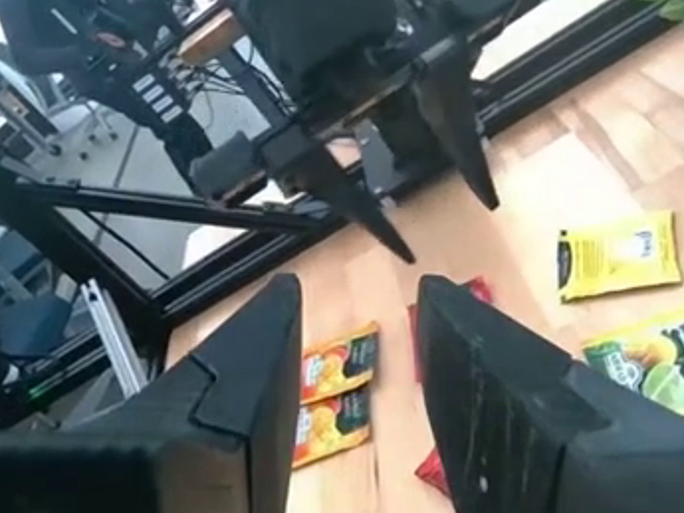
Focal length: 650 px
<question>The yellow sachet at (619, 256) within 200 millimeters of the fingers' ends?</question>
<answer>No.</answer>
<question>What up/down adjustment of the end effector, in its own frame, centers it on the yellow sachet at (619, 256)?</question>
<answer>121 millimeters down.</answer>
